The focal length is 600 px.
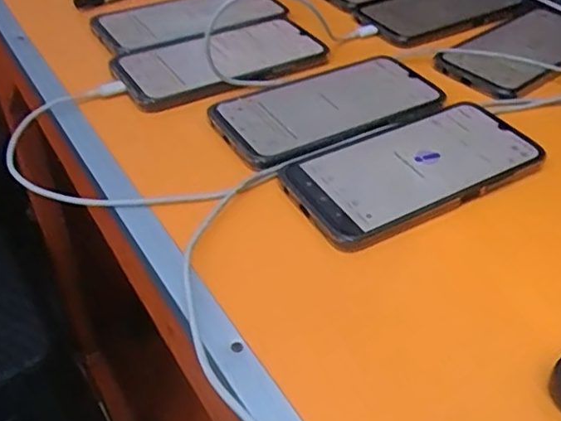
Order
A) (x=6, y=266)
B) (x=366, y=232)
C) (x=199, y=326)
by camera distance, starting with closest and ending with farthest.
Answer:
(x=199, y=326) < (x=366, y=232) < (x=6, y=266)

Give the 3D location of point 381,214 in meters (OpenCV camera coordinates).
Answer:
(0.059, 0.002, 0.356)

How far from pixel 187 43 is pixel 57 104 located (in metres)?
0.126

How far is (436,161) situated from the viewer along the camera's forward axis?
1.287 ft

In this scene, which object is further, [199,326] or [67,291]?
[67,291]

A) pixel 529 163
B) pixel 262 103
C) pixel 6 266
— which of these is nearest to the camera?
pixel 529 163

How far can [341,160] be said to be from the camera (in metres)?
0.394

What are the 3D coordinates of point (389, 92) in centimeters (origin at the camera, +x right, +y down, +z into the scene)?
(8.1, -8.8, 44.5)

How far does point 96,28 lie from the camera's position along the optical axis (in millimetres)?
496

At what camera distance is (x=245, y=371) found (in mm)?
289

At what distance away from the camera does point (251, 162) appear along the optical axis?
1.277ft

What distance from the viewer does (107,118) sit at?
0.458 m

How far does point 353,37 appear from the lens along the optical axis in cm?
54.5

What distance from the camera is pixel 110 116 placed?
458 millimetres

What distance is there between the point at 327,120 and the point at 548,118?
0.571ft

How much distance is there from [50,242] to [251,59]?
0.528 metres

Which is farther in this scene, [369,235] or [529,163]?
[529,163]

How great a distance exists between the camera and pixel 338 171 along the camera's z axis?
0.384m

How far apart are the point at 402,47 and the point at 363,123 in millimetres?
139

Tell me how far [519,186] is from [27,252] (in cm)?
73.5

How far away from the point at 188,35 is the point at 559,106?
30.4cm

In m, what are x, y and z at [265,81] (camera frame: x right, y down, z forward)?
(-0.011, -0.101, 0.472)

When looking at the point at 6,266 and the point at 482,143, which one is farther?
the point at 6,266
